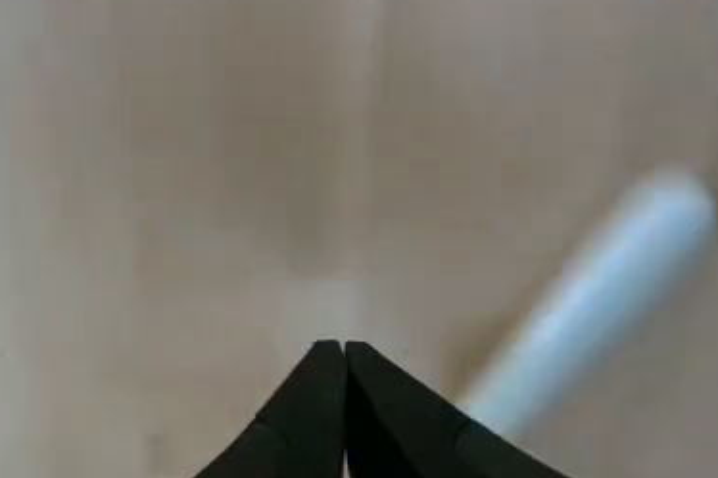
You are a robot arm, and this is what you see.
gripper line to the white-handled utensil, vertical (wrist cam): 0.2 inches up
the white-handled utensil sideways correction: 2.0 inches right
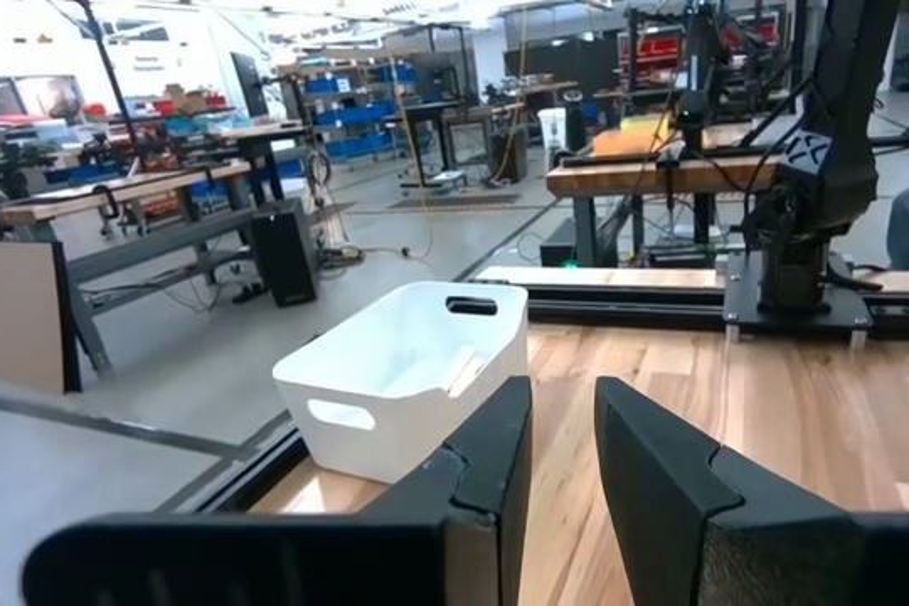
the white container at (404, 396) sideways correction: 3.3 inches left
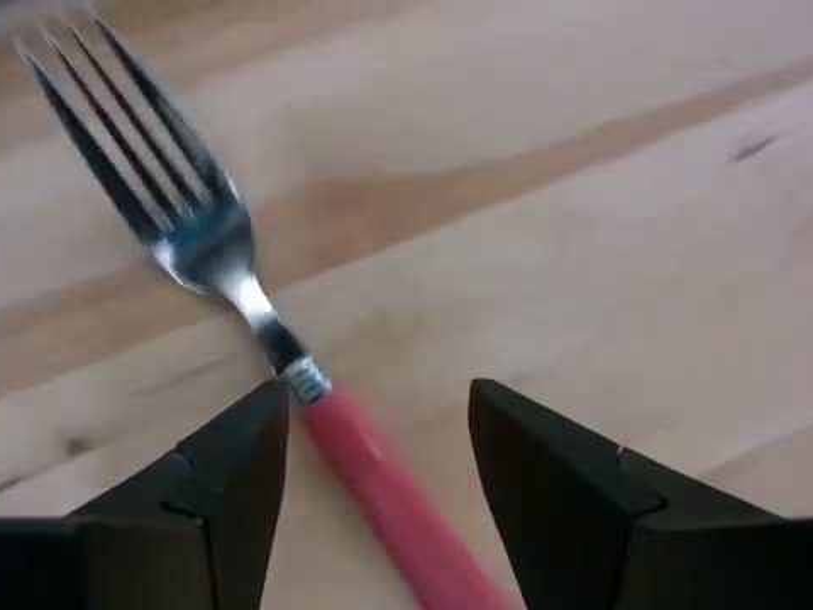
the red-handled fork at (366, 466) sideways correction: 0.1 inches left
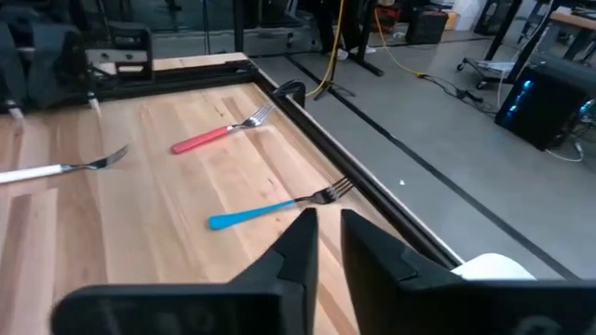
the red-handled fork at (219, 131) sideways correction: 6.0 inches left
